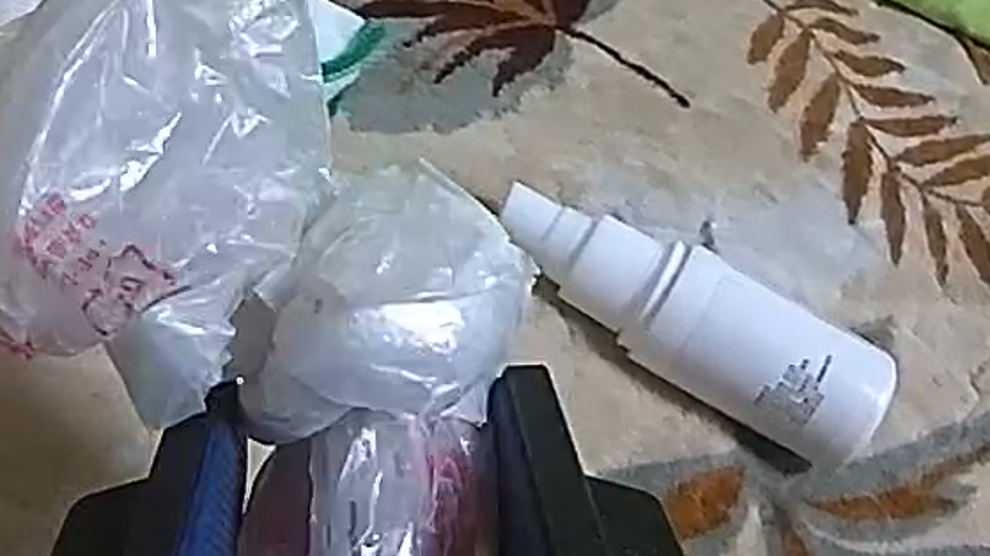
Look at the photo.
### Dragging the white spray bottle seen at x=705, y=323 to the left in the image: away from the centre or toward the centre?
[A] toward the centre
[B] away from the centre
A

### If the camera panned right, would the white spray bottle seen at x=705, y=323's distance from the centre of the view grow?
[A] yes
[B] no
B

